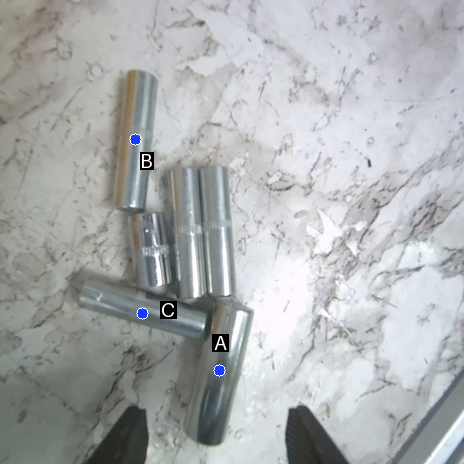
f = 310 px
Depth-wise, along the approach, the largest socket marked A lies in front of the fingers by two centimetres.
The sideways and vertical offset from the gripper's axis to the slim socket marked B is three centimetres left and seven centimetres up.
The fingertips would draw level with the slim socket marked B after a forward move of five centimetres.
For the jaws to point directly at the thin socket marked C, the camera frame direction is up.
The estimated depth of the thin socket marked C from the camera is eleven centimetres.
